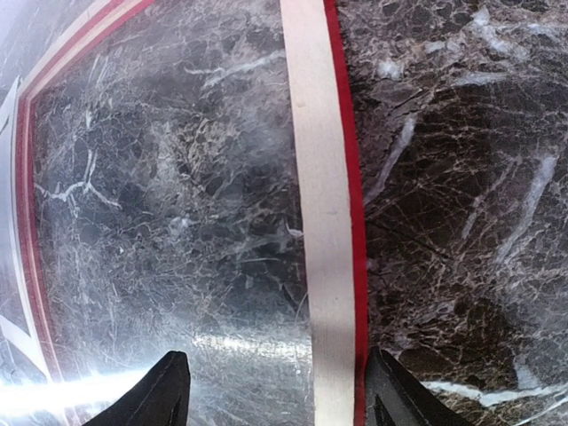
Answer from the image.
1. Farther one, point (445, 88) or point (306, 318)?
Point (306, 318).
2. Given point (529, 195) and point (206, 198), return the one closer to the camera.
Point (529, 195).
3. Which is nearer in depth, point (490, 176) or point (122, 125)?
Point (490, 176).
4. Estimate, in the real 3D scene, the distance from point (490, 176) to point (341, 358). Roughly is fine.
3 inches.
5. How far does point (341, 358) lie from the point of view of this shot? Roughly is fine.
4 inches.
